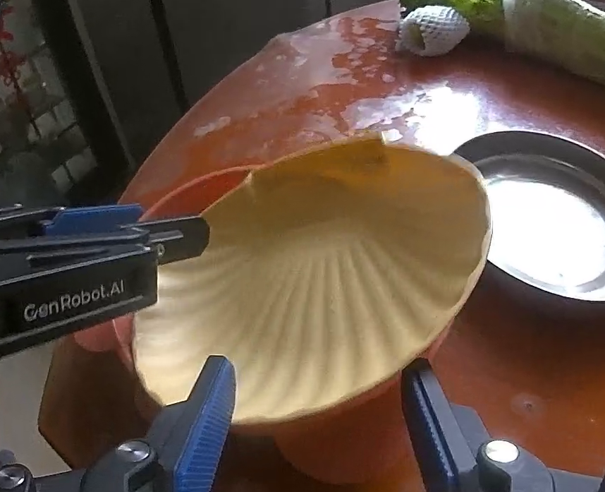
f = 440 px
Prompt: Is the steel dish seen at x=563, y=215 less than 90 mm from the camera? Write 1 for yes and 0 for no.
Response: 0

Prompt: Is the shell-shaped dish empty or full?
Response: Empty

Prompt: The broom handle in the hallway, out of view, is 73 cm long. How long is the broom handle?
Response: 73 cm

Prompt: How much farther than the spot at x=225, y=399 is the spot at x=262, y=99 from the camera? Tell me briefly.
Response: By about 250 mm.

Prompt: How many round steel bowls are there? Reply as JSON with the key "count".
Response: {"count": 1}

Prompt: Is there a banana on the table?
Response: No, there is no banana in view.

